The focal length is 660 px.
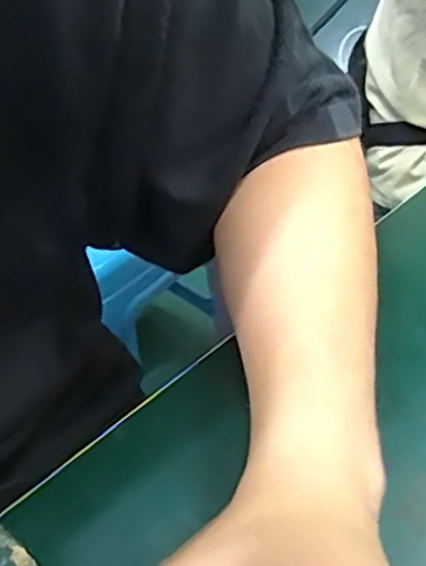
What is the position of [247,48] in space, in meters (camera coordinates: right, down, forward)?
(0.017, -0.100, 0.310)

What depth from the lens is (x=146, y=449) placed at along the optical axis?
0.29 metres

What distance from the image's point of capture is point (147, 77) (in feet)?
0.94

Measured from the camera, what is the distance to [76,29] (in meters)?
0.26

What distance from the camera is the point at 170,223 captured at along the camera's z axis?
14.02 inches

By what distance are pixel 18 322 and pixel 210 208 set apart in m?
0.12

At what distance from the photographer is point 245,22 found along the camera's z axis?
30.8cm

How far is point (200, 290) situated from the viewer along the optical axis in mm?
1210

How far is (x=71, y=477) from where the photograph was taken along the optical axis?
0.925 ft

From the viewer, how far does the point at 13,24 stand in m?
0.25

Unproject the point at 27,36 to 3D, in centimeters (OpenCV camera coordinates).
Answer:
(-6.3, -8.3, 25.8)

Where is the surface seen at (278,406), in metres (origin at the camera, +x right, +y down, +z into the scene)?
(0.025, 0.048, 0.242)

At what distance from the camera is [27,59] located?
0.867 feet
